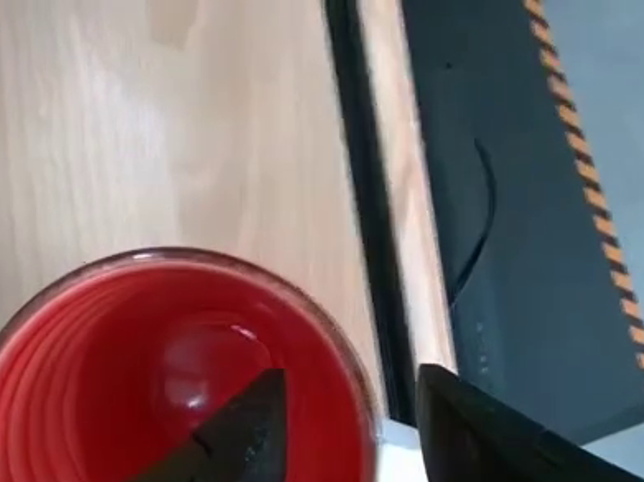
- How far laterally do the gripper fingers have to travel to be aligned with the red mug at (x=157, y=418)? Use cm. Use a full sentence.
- The left/right gap between the gripper fingers and the red mug at (x=157, y=418) measures 6 centimetres to the left.
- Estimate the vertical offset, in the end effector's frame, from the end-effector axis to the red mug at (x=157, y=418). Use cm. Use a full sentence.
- For the arm to point straight at the red mug at (x=157, y=418), its up/down shift in gripper coordinates is 5 centimetres down.
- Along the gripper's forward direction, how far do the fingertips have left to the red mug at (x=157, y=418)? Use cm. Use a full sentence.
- The approach depth from the fingertips to the red mug at (x=157, y=418) is about 6 centimetres.
